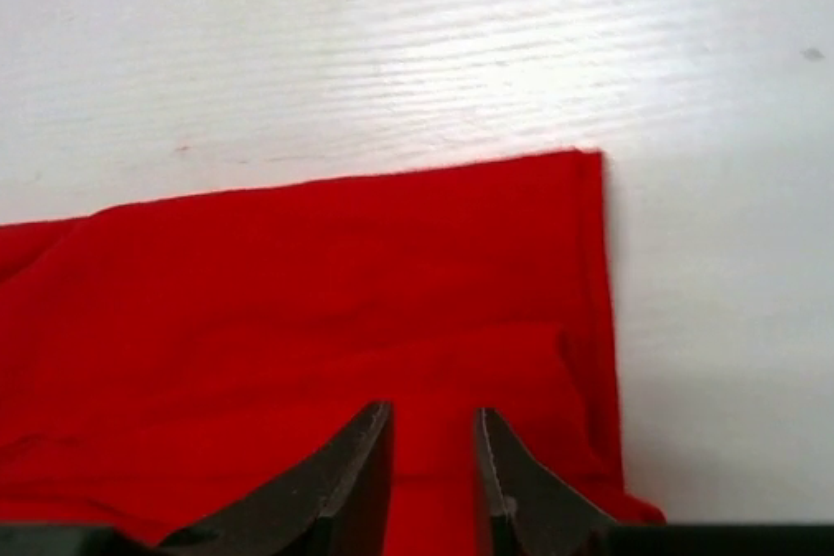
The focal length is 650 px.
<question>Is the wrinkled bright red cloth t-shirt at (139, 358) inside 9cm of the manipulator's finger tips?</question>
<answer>no</answer>
